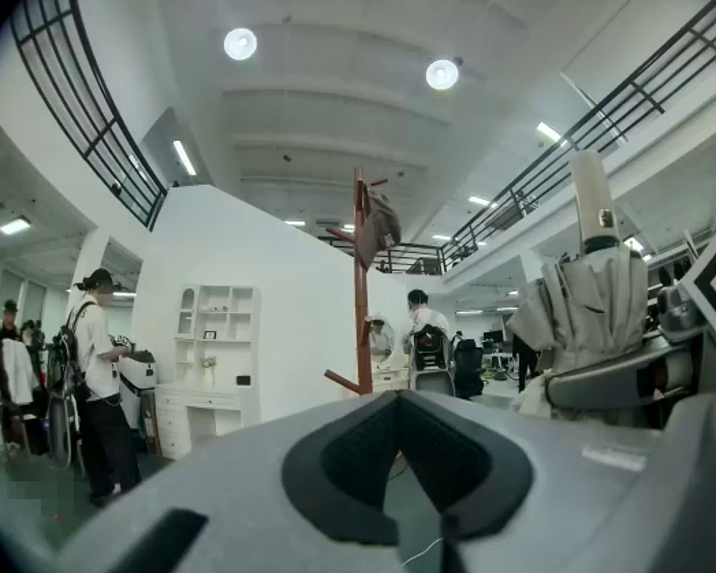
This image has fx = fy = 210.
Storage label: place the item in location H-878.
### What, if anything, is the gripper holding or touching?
The gripper does not appear to be holding anything.

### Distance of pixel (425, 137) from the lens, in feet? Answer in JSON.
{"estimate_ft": 12.0}

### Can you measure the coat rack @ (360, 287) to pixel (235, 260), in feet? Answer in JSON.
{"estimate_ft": 8.4}

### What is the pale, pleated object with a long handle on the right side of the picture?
It is a folded umbrella.

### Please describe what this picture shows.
The picture shows a wide-angle view of a large white indoor workspace with upper-level railings, several people, a white desk with shelves, a wooden stand with a hat on it, and a folded umbrella near robotic equipment.

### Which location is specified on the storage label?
H-878

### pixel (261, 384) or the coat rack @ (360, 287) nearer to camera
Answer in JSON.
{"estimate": "coat rack @ (360, 287)"}

